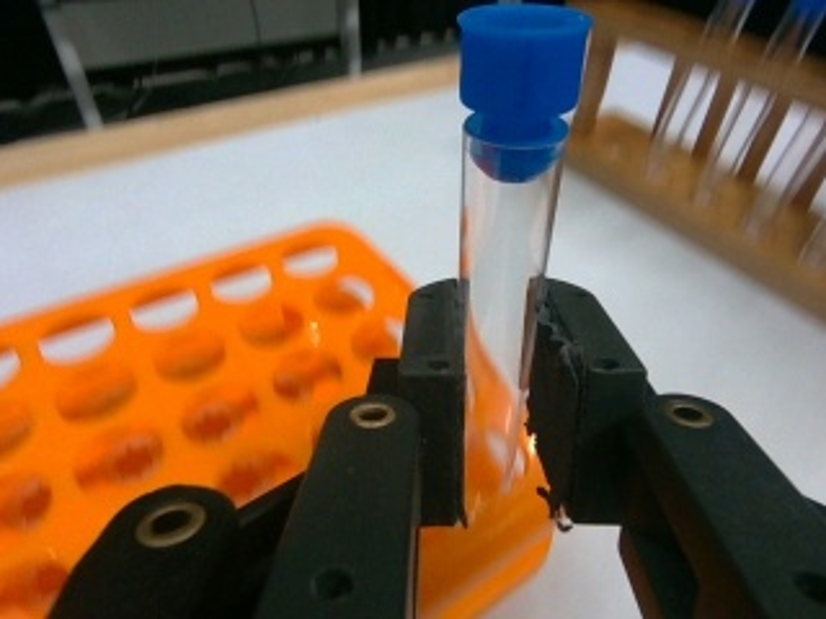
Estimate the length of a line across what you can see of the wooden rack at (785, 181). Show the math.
Real size ~ 9.2 cm
Opposite edges: (755, 276), (824, 62)
Size in pixels = sqrt((824 - 755)**2 + (276 - 62)**2) = 225 px
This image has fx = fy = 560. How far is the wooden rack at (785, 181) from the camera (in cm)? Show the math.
Depth = focal length * real size / size in pixels = 560 * 9.2 / 225 = 22.9 cm
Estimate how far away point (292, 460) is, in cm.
12.6
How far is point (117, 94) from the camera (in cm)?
179.0
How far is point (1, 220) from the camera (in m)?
0.265
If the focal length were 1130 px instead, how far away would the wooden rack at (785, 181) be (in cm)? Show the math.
Depth = focal length * real size / size in pixels = 1130 * 9.2 / 225 = 46.2 cm
